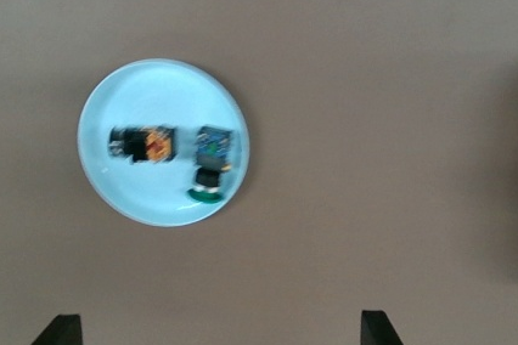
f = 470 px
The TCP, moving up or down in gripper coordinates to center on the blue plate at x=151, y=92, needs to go 8.6 cm up.
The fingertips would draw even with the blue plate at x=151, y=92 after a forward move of 35.0 cm.
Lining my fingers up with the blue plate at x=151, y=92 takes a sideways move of 10.1 cm to the left.
